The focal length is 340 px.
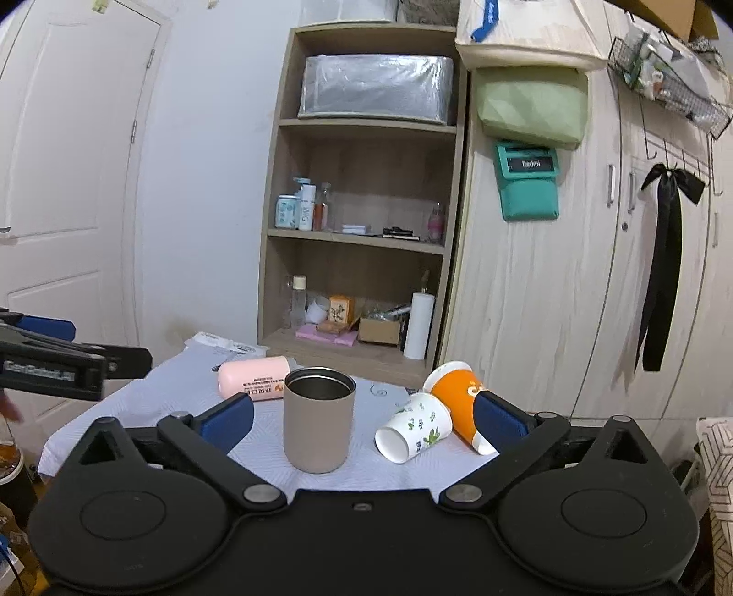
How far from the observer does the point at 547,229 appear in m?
0.665

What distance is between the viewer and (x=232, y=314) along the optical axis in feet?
4.377

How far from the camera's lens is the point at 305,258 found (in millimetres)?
1137

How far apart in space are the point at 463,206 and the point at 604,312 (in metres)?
0.432

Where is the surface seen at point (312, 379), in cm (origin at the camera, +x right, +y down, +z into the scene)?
(-5.6, 6.8, 37.2)

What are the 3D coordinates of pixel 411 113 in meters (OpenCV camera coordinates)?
(0.115, -0.488, 0.703)

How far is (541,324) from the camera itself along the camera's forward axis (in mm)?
721

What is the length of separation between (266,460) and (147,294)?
4.580ft

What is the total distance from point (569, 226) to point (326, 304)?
2.489ft

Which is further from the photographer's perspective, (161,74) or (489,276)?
(161,74)

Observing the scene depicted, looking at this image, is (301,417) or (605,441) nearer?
(605,441)

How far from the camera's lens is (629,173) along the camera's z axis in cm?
57.8

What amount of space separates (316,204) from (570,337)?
744mm

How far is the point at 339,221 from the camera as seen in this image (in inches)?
42.92

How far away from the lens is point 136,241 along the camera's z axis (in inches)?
50.61

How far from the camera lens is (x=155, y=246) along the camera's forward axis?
1314mm

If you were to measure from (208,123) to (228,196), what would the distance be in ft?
1.164

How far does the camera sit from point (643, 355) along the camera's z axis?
595 mm

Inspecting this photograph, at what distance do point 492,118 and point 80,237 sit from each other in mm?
1426

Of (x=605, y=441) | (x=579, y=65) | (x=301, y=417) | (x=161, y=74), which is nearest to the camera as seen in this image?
(x=605, y=441)

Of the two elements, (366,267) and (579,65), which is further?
(366,267)

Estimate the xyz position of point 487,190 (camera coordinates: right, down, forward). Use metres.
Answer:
(0.270, -0.279, 0.672)

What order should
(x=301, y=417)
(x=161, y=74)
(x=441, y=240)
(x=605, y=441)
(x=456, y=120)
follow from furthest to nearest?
(x=161, y=74) → (x=441, y=240) → (x=456, y=120) → (x=301, y=417) → (x=605, y=441)
